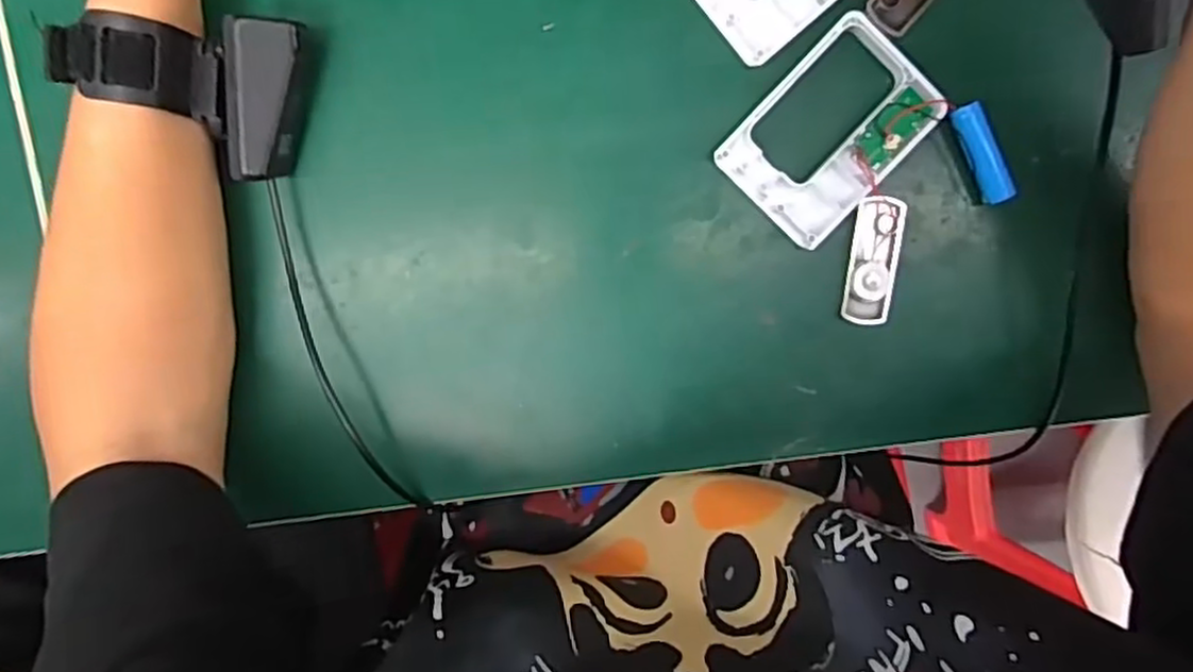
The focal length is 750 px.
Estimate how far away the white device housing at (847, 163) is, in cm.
35.9
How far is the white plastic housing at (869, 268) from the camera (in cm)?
37.0
